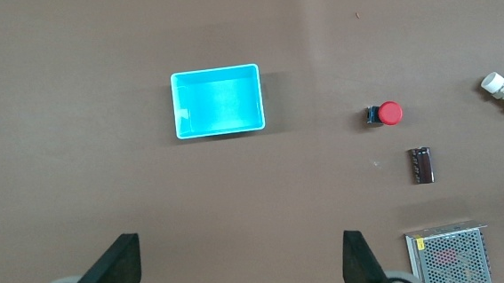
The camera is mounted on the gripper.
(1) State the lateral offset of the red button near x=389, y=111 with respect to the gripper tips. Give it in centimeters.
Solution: 21 right
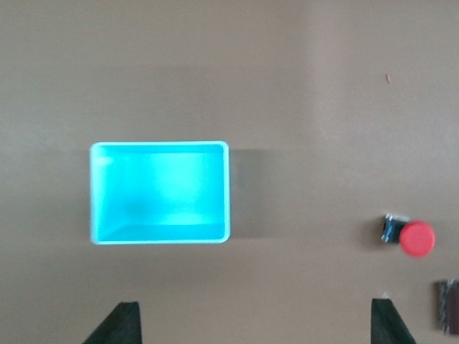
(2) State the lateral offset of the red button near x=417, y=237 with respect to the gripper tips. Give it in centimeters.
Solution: 15 right
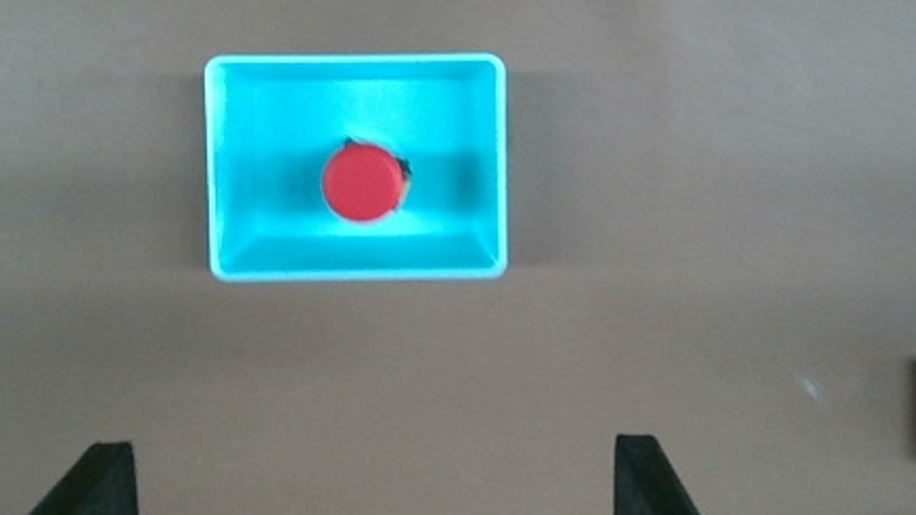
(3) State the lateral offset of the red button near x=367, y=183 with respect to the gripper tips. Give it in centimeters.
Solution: 2 left
